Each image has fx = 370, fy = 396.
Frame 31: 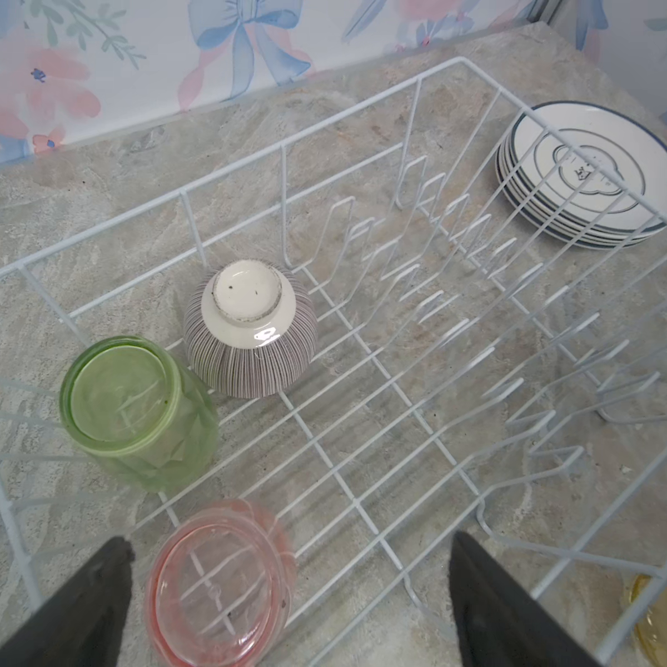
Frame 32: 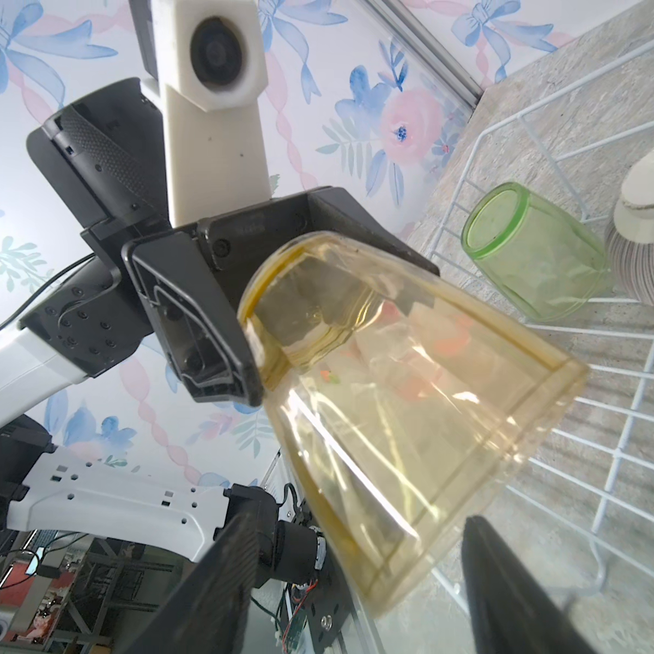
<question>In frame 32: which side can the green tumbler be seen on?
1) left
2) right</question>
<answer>2</answer>
